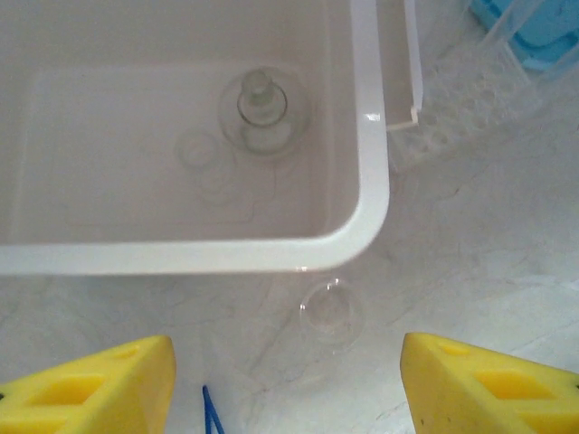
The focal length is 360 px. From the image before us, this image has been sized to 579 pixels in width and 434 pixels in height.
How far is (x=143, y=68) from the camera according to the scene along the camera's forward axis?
352 millimetres

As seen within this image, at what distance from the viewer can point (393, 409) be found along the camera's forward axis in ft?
0.958

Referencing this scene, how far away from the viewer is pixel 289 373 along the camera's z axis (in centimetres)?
29.9

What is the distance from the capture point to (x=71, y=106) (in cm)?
34.6

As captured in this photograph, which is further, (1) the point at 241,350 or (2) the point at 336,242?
(1) the point at 241,350

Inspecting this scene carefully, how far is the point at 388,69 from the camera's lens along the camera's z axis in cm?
17.6

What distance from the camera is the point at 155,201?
1.073ft

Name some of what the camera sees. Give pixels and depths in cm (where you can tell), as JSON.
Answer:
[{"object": "translucent box", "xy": [371, 172], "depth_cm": 15.3}, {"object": "round clear glass flask", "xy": [261, 109]}, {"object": "tiny clear cup", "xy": [331, 312]}]

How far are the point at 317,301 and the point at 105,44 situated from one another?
30.4cm

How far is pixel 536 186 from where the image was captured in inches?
12.76

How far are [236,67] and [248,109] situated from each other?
11.0 centimetres

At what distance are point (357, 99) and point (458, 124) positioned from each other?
191 millimetres

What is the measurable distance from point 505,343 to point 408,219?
0.132m

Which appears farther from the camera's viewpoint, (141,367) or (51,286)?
(51,286)

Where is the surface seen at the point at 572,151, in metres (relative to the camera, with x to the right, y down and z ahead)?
(0.270, -0.063, 0.330)

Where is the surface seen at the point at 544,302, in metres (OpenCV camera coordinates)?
(0.226, 0.073, 0.305)

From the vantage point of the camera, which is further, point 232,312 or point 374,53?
point 232,312

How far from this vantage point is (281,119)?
0.286 m
